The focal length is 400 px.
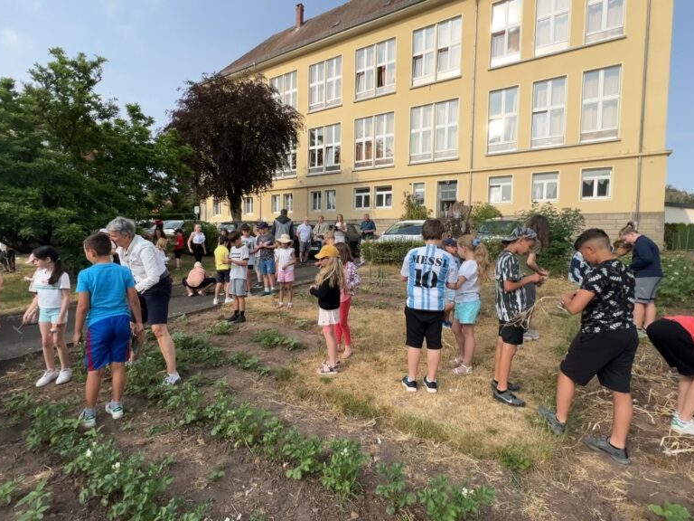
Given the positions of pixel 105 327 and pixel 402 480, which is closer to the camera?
pixel 402 480

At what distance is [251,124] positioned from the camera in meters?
21.4

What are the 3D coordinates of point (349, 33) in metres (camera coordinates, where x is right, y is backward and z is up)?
(0.10, -25.06, 14.16)

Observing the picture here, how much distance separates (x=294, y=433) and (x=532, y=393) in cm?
270

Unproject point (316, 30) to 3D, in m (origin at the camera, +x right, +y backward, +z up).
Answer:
(-2.33, -30.10, 17.32)

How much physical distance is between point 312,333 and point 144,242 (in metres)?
3.08

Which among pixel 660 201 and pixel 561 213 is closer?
pixel 561 213

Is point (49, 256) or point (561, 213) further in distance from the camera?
point (561, 213)

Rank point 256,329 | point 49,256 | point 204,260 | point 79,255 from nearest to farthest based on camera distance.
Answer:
point 49,256 → point 256,329 → point 79,255 → point 204,260

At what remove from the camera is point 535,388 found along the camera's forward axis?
4.43m

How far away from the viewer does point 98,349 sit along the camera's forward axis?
3393 mm

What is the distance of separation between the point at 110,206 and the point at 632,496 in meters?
12.9

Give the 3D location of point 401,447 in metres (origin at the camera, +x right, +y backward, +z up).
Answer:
(0.43, -3.24, -1.50)

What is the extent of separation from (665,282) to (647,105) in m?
11.8

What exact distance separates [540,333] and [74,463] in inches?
250

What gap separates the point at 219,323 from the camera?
6760 millimetres

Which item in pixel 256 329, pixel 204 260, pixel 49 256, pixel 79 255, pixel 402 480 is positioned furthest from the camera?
pixel 204 260

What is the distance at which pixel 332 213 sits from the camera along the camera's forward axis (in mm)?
27511

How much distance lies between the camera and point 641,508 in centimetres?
258

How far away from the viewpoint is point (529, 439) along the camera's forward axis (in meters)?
3.36

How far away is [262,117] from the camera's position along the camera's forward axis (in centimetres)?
2145

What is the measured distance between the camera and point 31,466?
293 centimetres

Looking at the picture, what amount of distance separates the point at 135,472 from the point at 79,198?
1080cm
